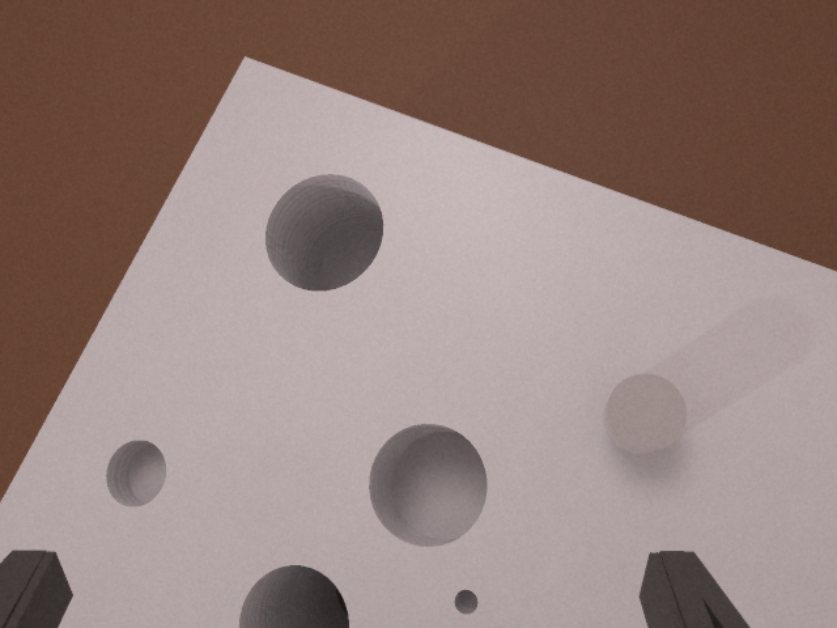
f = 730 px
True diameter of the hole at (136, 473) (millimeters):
15
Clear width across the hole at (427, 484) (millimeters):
25
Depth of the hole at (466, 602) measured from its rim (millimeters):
7
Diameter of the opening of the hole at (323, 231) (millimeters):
28
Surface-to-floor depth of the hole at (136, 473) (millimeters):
9
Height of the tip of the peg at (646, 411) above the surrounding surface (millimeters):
13
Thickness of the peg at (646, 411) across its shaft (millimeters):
14
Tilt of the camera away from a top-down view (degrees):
17
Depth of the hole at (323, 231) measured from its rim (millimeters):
39
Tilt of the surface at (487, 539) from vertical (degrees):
90
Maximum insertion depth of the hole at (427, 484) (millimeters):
22
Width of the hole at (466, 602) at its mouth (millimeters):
5
